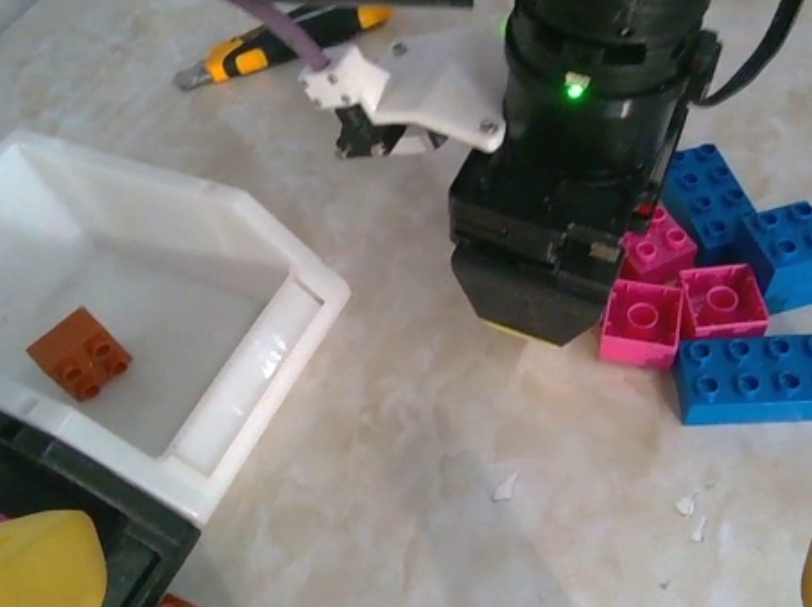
**Question:** Suppose the robot picks up the blue lego at (x=766, y=380), then the pink lego at (x=642, y=317). Which way does its hand move between the picks, left or right?
[1] right
[2] left
**Answer:** [2]

**Question:** In a NumPy image array indexed as img[row, col] with row 0 at the top, is the row index of the magenta brick at (x=658, y=255) smaller than that of the blue lego at (x=766, y=380)?
[1] yes
[2] no
**Answer:** [1]

**Question:** From the viewpoint of someone looking back toward the camera, is the blue lego at (x=766, y=380) left of the pink lego at (x=642, y=317)?
[1] no
[2] yes
**Answer:** [2]

**Question:** Which edge of the magenta brick at (x=658, y=255), right or left as the camera sees it, should a person grab to hold it at the end farthest from the gripper?
[1] right
[2] left
**Answer:** [1]

**Question:** Which side of centre, right or left, is the only one the magenta brick at (x=658, y=255) is present in?
[1] left
[2] right
**Answer:** [2]

